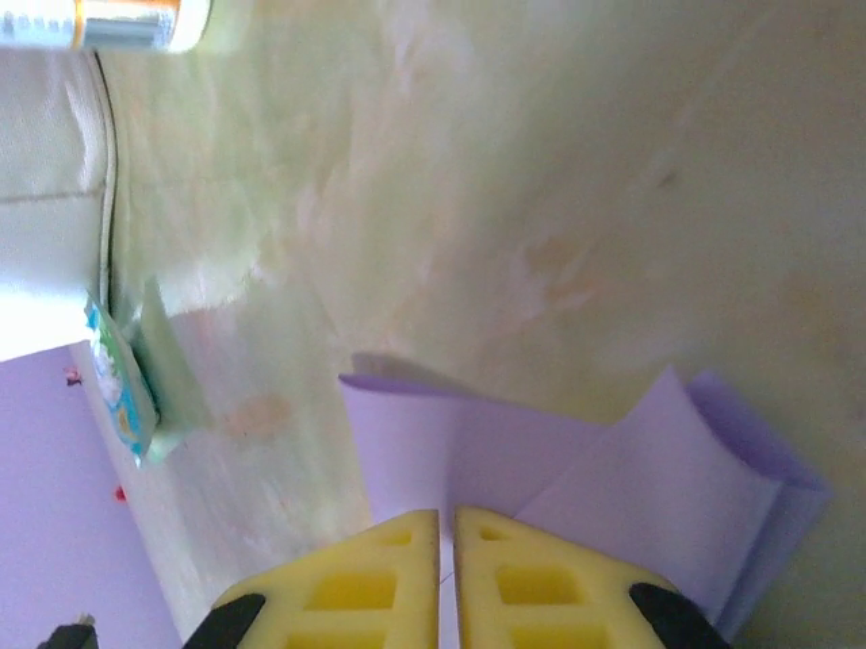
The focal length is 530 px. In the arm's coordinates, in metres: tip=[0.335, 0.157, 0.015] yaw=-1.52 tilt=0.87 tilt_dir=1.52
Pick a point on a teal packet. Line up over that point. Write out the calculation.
Teal packet: pixel (127, 398)
Going straight down, the gripper lands at: (466, 519)
Gap right in the image ≈ -0.224 m
Gap up in the image ≈ -0.055 m (measured parallel to the ground, though from here the point appears above the landing spot)
Image right, in the arm's axes = (cos(yaw), sin(yaw)) = (cos(-1.52), sin(-1.52)) = (0.051, -0.999)
Image up, in the arm's axes = (-sin(yaw), cos(yaw)) = (0.999, 0.051)
Move = gap right · image right + gap up · image up = -0.224 · (0.051, -0.999) + (-0.055) · (0.999, 0.051) = (-0.066, 0.221) m
Target = tip + move = (0.335, 0.157) + (-0.066, 0.221) = (0.269, 0.378) m
Length of the move = √((-0.066)² + 0.221²) = 0.231 m
Lined up before moving (within 0.02 m)? 0.231 ≥ 0.02, so no
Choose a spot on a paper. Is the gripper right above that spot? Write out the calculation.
Paper: pixel (686, 490)
Going straight down, the gripper lands at: (466, 519)
Gap right in the image ≈ 0.036 m
Gap up in the image ≈ 0.027 m
Image right, in the arm's axes = (cos(yaw), sin(yaw)) = (cos(-1.52), sin(-1.52)) = (0.051, -0.999)
Image up, in the arm's axes = (-sin(yaw), cos(yaw)) = (0.999, 0.051)
Move = gap right · image right + gap up · image up = 0.036 · (0.051, -0.999) + 0.027 · (0.999, 0.051) = (0.029, -0.035) m
Target = tip + move = (0.335, 0.157) + (0.029, -0.035) = (0.364, 0.122) m
Length of the move = √(0.029² + (-0.035)²) = 0.045 m
Lined up (within 0.02 m)? 0.045 ≥ 0.02, so no
